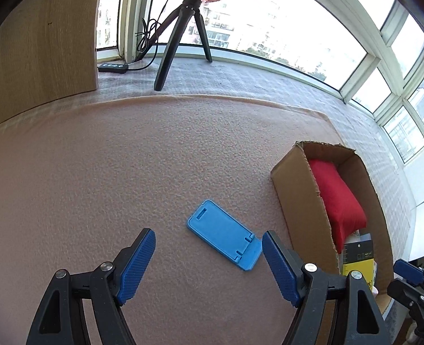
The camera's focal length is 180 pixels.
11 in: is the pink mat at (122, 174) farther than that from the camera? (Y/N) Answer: N
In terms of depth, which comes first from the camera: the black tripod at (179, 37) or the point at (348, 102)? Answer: black tripod at (179, 37)
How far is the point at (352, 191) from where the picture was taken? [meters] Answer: 0.229
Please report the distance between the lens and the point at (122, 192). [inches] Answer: 6.3
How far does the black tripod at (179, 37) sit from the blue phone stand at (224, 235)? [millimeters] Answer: 300
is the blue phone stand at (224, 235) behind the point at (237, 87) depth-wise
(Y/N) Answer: N
